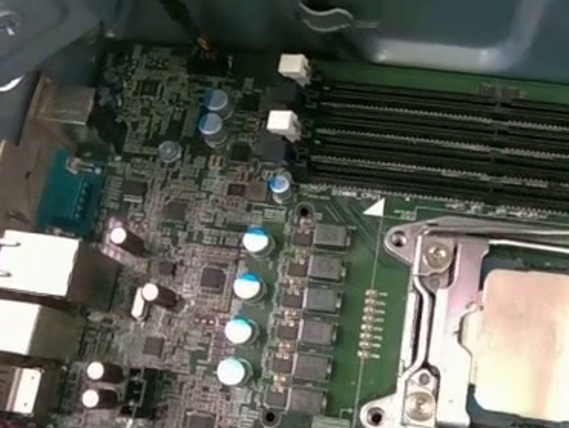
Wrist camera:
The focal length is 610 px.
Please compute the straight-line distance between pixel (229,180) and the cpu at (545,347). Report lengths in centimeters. Around 11.6 centimeters
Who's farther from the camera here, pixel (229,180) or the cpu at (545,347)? Pixel (229,180)
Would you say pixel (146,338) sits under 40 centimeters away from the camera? Yes
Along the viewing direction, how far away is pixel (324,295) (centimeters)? Around 18.9 centimeters
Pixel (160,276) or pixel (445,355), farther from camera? Pixel (160,276)
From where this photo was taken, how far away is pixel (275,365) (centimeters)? Around 18.9 centimeters
